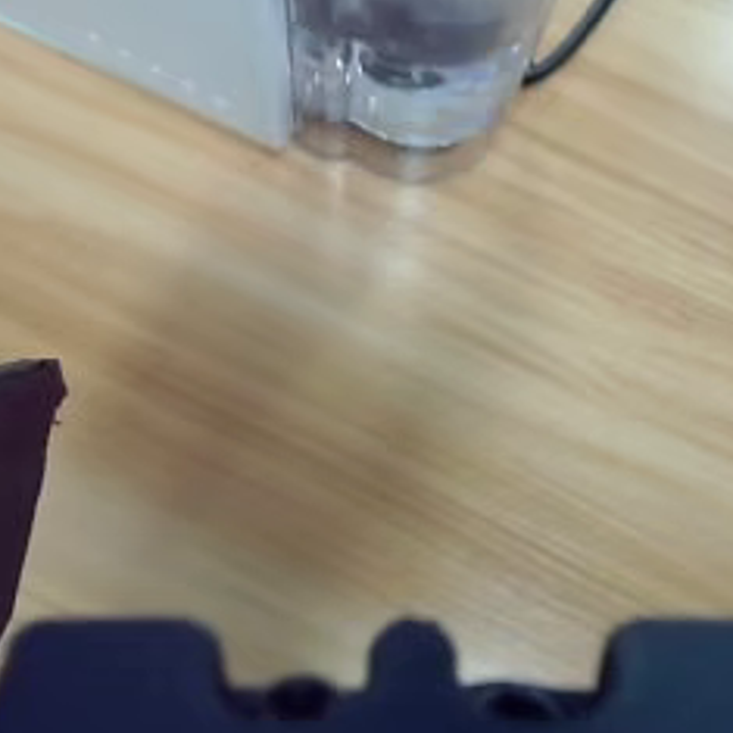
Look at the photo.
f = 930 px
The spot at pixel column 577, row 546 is 0 inches above the work surface.
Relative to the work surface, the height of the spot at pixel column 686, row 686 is 10 inches.
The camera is 12 inches above the work surface.
